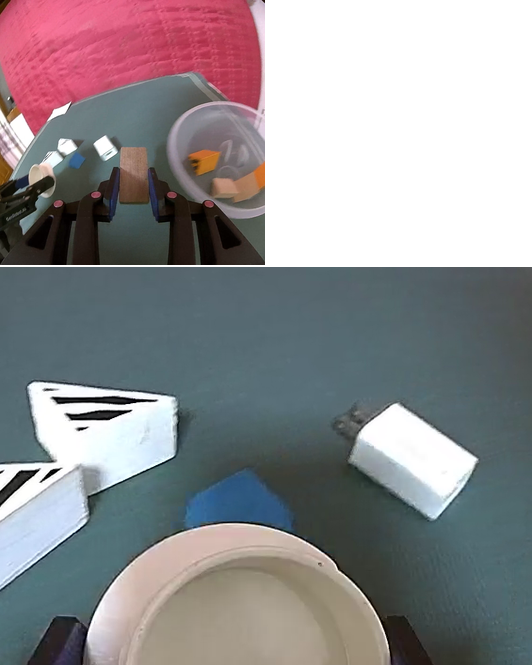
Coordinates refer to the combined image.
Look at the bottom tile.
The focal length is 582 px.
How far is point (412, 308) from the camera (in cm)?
35.0
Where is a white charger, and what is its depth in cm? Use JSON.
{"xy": [411, 461], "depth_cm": 21.4}
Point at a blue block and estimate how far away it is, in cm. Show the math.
Location: (238, 502)
Endpoints: (191, 497), (283, 501)
Size in the image = √((283 − 191)² + (501 − 497)²) = 92 px
Actual size ≈ 3.3 cm
Distance from the camera = focal length × actual size ÷ size in the image = 582 × 3.3 ÷ 92 = 20.9 cm
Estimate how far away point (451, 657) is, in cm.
17.7
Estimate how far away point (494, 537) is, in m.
0.216
